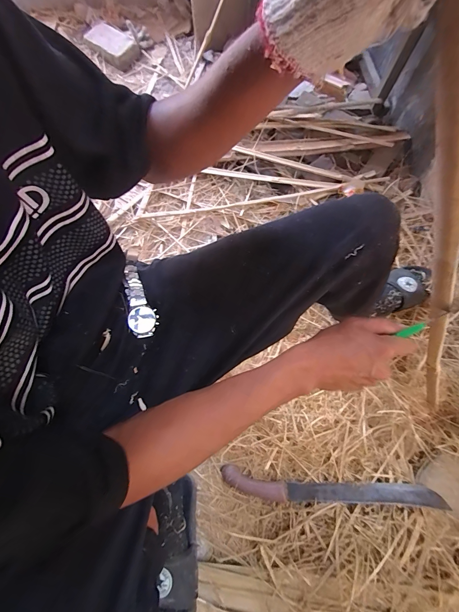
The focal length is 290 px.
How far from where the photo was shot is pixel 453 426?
64.8 centimetres

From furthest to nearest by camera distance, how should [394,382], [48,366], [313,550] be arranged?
[394,382] → [313,550] → [48,366]

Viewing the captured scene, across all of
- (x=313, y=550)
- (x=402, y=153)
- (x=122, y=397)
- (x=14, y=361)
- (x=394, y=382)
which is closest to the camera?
(x=14, y=361)

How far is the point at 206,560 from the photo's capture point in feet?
1.90

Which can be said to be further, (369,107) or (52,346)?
(369,107)

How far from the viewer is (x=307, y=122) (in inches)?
38.91

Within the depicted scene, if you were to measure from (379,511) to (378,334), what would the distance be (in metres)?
0.45

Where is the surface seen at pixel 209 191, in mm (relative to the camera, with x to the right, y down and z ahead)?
(-64, -374, 943)

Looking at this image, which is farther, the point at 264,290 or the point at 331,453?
the point at 331,453

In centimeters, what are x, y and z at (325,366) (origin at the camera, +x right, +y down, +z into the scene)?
(10.2, 6.5, 31.4)

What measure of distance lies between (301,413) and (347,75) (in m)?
1.31

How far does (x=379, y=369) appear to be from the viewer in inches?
12.35

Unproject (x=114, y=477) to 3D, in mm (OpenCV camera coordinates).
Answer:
(-95, 142, 243)

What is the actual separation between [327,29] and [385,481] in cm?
70.7

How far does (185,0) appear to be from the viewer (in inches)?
53.14

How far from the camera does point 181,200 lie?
92.7 cm

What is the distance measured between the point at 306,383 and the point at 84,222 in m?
0.30

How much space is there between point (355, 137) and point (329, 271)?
2.831 ft

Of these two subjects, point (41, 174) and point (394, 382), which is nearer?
point (41, 174)

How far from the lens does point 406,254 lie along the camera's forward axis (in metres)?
0.83

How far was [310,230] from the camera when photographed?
13.26 inches

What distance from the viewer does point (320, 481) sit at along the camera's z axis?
597mm

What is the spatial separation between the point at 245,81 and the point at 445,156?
0.469 feet
